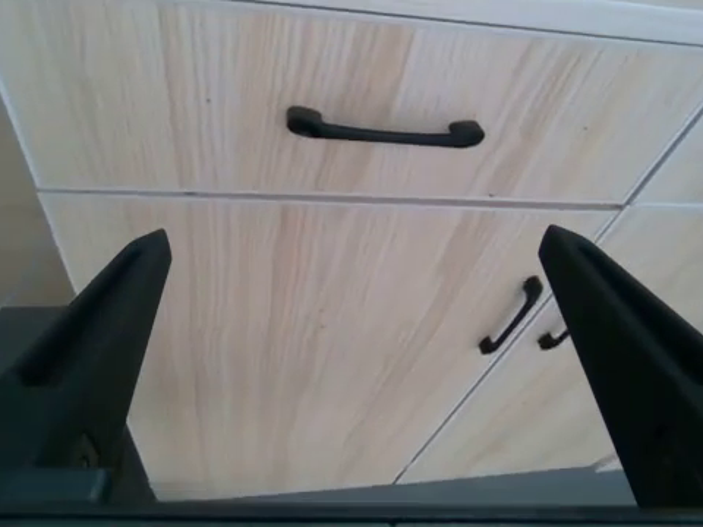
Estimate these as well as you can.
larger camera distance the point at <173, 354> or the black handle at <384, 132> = point at <173, 354>
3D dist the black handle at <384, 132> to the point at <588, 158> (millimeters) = 188
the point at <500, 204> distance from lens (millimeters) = 428
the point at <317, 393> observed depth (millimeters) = 641
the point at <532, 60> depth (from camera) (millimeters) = 313
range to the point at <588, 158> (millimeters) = 401
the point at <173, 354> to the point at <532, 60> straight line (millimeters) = 434
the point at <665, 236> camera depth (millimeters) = 511
